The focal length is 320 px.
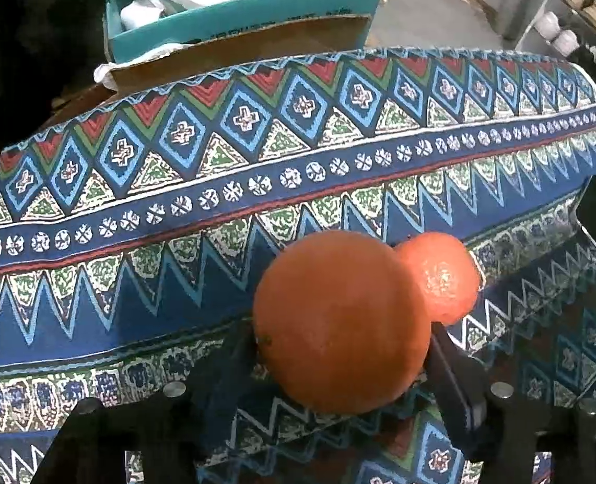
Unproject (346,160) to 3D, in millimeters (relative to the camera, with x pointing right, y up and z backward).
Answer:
(26, 46, -174)

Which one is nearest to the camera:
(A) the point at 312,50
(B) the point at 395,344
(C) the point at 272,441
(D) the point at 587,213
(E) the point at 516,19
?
(B) the point at 395,344

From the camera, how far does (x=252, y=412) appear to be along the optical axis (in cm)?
12.6

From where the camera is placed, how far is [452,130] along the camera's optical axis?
18.9 centimetres

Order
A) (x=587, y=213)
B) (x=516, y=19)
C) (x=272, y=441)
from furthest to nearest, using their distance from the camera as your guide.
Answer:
(x=516, y=19) > (x=587, y=213) > (x=272, y=441)

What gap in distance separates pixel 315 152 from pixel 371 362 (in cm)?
12.1

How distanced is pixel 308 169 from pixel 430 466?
0.551 feet

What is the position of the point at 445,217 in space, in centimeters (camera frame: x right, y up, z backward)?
(8.6, 1.5, -17.3)

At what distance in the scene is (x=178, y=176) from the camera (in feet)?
0.527

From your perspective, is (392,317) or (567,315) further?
(567,315)

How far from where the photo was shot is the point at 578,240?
0.571ft

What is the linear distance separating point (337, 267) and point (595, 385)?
210mm

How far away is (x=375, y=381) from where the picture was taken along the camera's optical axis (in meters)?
0.089

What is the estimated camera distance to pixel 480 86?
19.9 centimetres

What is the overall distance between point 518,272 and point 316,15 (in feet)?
1.184

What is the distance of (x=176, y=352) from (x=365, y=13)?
1.439ft

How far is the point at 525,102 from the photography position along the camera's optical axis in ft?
0.677

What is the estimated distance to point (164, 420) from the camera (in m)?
0.063

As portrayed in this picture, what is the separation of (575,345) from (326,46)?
1.438ft

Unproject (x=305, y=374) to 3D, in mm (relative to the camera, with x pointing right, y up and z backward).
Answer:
(2, -40, -91)

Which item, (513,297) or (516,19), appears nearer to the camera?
(513,297)

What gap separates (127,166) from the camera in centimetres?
15.6

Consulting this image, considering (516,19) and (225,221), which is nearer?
(225,221)
